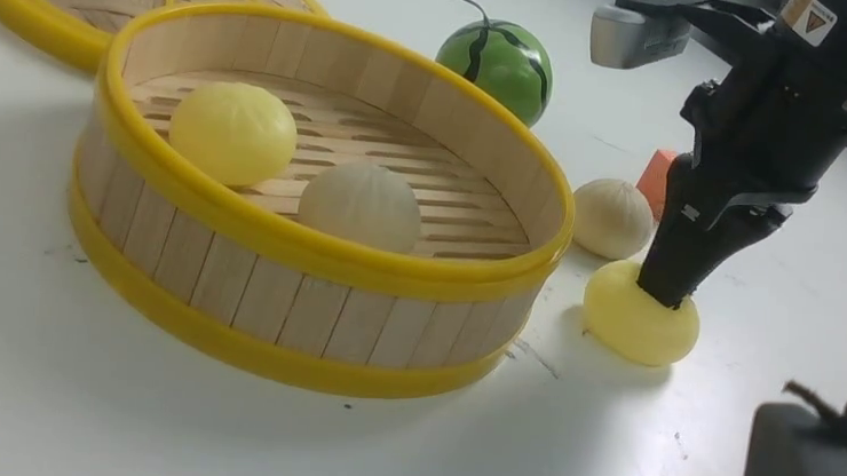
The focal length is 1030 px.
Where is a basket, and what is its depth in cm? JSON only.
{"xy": [335, 316], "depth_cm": 39.5}
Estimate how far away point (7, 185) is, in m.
0.442
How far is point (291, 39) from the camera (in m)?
0.552
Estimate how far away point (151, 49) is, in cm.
48.4
